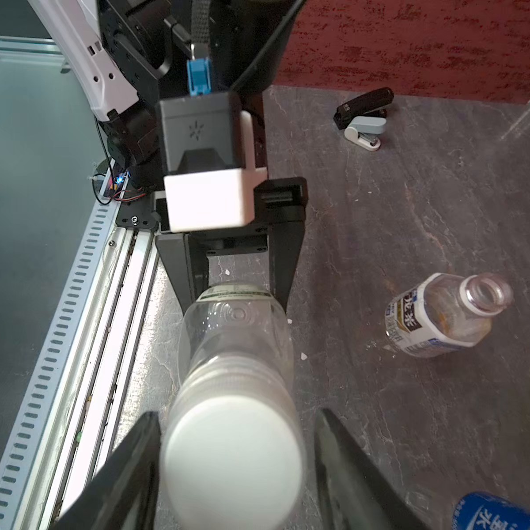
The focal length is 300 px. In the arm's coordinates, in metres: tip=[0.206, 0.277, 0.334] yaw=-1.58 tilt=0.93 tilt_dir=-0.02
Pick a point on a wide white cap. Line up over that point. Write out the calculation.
Wide white cap: at (232, 459)
Where the gripper would land: (235, 429)
Gap right in the image ~ -0.001 m
Gap up in the image ~ -0.006 m
Image right, in the arm's axes = (cos(yaw), sin(yaw)) = (cos(-1.58), sin(-1.58)) = (-0.009, -1.000)
Image up, in the arm's axes = (-sin(yaw), cos(yaw)) = (1.000, -0.009)
Move = gap right * image right + gap up * image up = -0.001 * (-0.009, -1.000) + (-0.006) * (1.000, -0.009) = (-0.006, 0.001) m
Goal = tip + move = (0.206, 0.277) + (-0.006, 0.001) = (0.200, 0.278) m
Length of the move = sqrt((-0.006)**2 + 0.001**2) = 0.006 m
Lined up before moving (within 0.02 m)? 0.006 < 0.02, so yes
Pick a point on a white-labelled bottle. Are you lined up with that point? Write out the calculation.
White-labelled bottle: at (438, 321)
Where the gripper would land: (235, 429)
Gap right in the image ~ 0.175 m
Gap up in the image ~ 0.074 m
Image right, in the arm's axes = (cos(yaw), sin(yaw)) = (cos(-1.58), sin(-1.58)) = (-0.009, -1.000)
Image up, in the arm's axes = (-sin(yaw), cos(yaw)) = (1.000, -0.009)
Move = gap right * image right + gap up * image up = 0.175 * (-0.009, -1.000) + 0.074 * (1.000, -0.009) = (0.072, -0.176) m
Goal = tip + move = (0.206, 0.277) + (0.072, -0.176) = (0.278, 0.101) m
Length of the move = sqrt(0.072**2 + (-0.176)**2) = 0.190 m
Lined up (within 0.02 m)? 0.190 >= 0.02, so no
